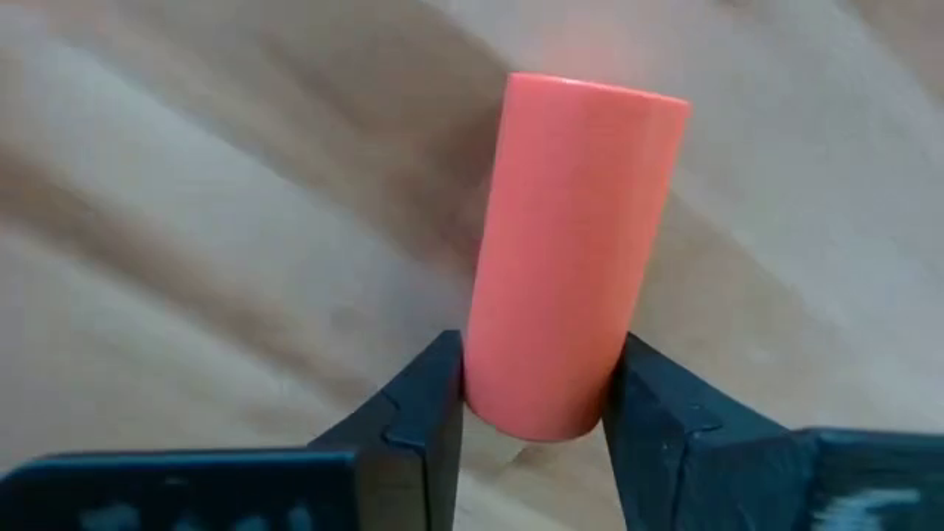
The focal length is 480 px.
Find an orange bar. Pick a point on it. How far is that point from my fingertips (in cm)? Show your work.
Where the fingertips would meet: pixel (526, 348), depth ≈ 10.9 cm
Orange bar: pixel (592, 134), depth ≈ 6.8 cm
Forward = object depth - fingertip depth = 6.8 - 10.9 = -4.1 cm
Right of the fingertips ≈ 0.5 cm
Down from the fingertips ≈ -3.7 cm
Total distance = √(forward² + right² + down²) = √((-4.1)² + 0.5² + (-3.7)²) = 5.5 cm
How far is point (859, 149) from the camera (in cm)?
10.1
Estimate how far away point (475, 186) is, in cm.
10.5
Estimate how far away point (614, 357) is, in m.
0.09
